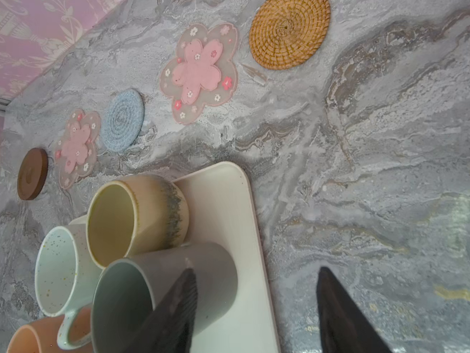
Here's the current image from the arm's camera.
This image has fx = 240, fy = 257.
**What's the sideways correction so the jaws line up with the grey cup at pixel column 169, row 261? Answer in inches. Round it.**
3 left

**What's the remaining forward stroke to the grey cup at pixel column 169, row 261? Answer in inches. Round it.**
3

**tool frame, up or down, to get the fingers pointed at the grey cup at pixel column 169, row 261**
down

